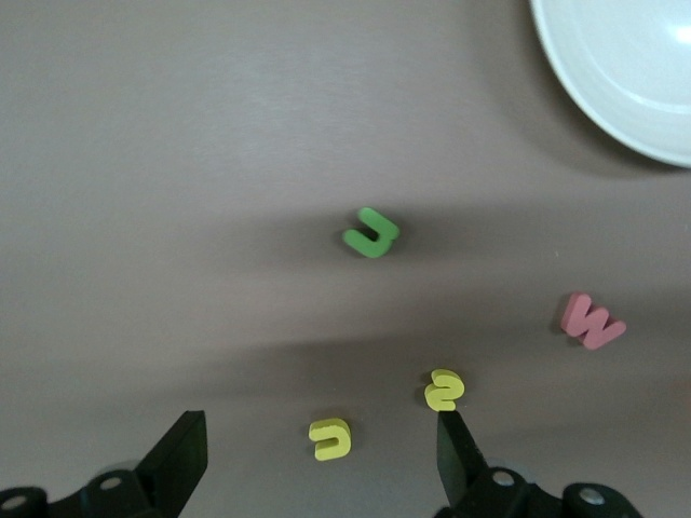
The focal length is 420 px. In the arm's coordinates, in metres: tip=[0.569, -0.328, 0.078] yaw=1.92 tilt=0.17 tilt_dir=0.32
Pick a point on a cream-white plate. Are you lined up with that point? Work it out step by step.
Cream-white plate: pixel (618, 53)
Where the gripper would land: (331, 332)
Error right in the picture ~ 0.148 m
Error up in the picture ~ 0.148 m
Picture right, in the arm's axes = (cos(yaw), sin(yaw)) = (cos(1.92), sin(1.92)) = (-0.342, 0.940)
Picture up, in the arm's axes = (-sin(yaw), cos(yaw)) = (-0.940, -0.342)
Move = error right * picture right + error up * picture up = 0.148 * (-0.342, 0.940) + 0.148 * (-0.940, -0.342) = (-0.190, 0.089) m
New position = tip + move = (0.569, -0.328) + (-0.190, 0.089) = (0.379, -0.239) m
Length of the move = sqrt((-0.190)**2 + 0.089**2) = 0.210 m
Lined up (within 0.02 m)? 0.210 >= 0.02, so no
